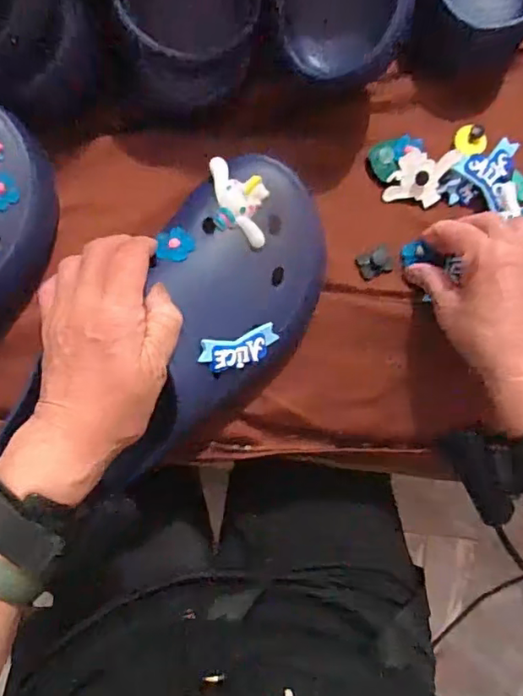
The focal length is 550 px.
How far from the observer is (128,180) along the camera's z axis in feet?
1.399

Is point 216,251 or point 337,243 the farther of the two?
point 337,243

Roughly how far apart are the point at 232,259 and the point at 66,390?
0.467 feet

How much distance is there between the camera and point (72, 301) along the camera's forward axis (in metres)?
0.310

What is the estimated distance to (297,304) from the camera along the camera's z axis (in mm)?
394

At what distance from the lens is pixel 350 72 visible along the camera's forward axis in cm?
40.1

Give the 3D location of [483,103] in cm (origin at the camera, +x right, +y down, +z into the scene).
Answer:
(17.3, -18.9, 48.5)

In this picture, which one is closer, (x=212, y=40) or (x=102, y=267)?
(x=102, y=267)

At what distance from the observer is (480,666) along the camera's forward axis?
967 mm

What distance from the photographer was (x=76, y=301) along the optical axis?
30.6cm

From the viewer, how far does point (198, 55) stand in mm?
404

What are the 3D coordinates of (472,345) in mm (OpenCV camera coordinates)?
(141, 1, 391)

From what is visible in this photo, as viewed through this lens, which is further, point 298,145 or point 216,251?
point 298,145

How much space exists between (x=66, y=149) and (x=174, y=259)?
0.132 meters

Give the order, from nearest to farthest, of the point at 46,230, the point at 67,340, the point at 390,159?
the point at 67,340, the point at 46,230, the point at 390,159

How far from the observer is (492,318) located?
0.376 m

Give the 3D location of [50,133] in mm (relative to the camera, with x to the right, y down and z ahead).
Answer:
(-149, -149, 399)

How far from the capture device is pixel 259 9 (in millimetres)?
393

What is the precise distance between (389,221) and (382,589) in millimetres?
286

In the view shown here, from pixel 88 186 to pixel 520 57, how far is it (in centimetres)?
36.0

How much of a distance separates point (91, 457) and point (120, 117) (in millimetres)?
255

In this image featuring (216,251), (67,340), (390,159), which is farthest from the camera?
(390,159)

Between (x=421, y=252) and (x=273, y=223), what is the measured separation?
0.135 m
